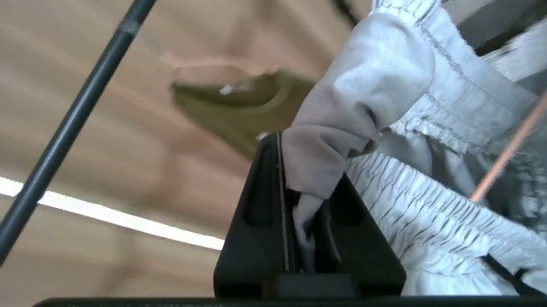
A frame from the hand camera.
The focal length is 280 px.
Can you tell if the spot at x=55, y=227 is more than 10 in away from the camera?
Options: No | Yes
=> Yes
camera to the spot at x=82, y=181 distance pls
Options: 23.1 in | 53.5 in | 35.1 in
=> 23.1 in
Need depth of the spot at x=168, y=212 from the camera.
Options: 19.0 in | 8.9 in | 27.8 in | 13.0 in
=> 27.8 in
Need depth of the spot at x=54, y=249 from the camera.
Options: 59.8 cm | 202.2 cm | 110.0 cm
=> 59.8 cm
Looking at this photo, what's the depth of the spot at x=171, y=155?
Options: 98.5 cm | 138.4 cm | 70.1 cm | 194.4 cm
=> 70.1 cm
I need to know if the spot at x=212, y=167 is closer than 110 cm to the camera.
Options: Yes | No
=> Yes
